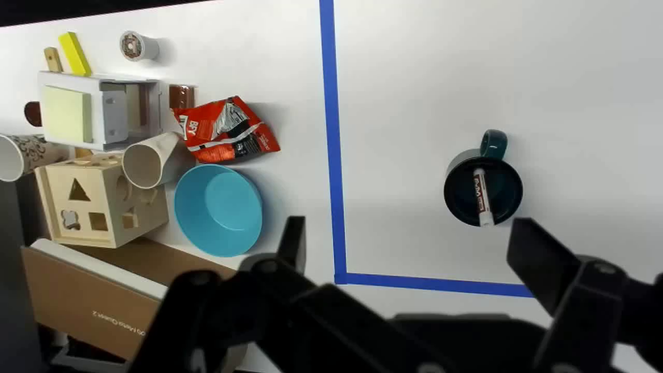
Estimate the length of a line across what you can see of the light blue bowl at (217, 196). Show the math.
Physical size ≈ 16.5 cm
Edges: (174, 210), (261, 210)
Size in the image = 261 - 174 = 87 px
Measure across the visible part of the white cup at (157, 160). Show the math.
Physical size ≈ 8.2 cm
Edges: (149, 138), (165, 182)
Size in the image = sqrt((165 - 149)^2 + (182 - 138)^2) = 47 px
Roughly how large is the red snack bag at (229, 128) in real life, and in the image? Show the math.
Physical size ≈ 14.5 cm
Edges: (184, 137), (262, 122)
Size in the image = sqrt((262 - 184)^2 + (137 - 122)^2) = 79 px
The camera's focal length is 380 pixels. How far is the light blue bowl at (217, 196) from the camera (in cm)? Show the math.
Distance = focal length * physical size / size in the image = 380 * 16.5 / 87 = 72.1 cm
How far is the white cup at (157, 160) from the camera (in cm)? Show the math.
Distance = focal length * physical size / size in the image = 380 * 8.2 / 47 = 66.3 cm
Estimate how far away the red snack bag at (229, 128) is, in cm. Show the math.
Distance = focal length * physical size / size in the image = 380 * 14.5 / 79 = 69.7 cm
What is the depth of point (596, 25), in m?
0.52
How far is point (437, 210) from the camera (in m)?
0.65
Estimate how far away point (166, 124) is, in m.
0.74
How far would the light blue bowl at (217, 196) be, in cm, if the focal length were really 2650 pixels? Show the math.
Distance = focal length * physical size / size in the image = 2650 * 16.5 / 87 = 502.6 cm
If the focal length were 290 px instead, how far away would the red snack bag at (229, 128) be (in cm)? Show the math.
Distance = focal length * physical size / size in the image = 290 * 14.5 / 79 = 53.2 cm
